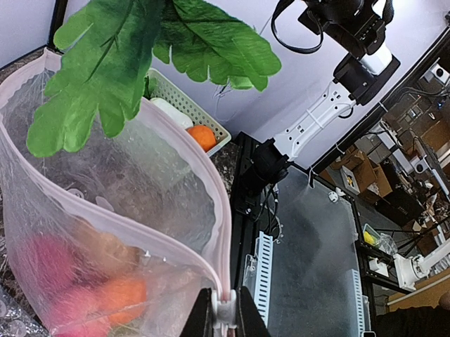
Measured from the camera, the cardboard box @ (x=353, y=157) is 2918 mm away.
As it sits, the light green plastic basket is 72 mm tall.
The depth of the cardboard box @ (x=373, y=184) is 2805 mm.
